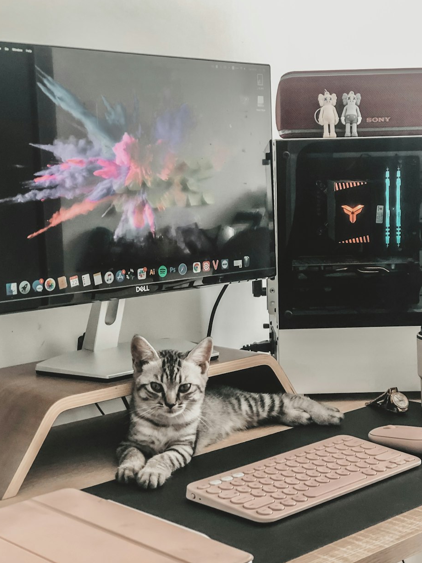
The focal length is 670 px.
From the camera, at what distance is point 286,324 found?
120cm

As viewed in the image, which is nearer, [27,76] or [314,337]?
[27,76]

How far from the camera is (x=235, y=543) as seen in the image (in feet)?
2.20

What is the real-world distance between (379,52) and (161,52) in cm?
64

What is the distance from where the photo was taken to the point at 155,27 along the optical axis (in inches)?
52.2

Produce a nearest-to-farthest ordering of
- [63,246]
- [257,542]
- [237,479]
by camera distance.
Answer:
[257,542]
[237,479]
[63,246]

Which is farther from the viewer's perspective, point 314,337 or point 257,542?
point 314,337

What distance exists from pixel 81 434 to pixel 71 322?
223mm

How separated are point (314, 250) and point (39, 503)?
26.8 inches

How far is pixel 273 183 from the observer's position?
1.21 meters

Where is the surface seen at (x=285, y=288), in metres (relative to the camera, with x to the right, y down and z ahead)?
(0.14, 0.01, 1.22)

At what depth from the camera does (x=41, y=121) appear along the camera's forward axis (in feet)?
3.05

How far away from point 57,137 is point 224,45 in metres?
0.64

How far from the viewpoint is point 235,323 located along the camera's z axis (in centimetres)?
149

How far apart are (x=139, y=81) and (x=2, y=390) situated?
20.0 inches

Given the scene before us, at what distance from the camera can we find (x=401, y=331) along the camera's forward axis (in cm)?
122

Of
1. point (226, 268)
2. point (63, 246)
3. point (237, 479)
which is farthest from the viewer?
point (226, 268)

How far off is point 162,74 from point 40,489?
2.12 ft

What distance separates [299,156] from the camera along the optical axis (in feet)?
3.96

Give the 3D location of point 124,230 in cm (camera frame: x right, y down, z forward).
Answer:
(-13, -8, 103)

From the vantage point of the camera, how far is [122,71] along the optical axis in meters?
1.02

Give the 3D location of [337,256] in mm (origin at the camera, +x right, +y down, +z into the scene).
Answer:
(230, -46, 1218)

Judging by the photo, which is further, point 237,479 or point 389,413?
point 389,413
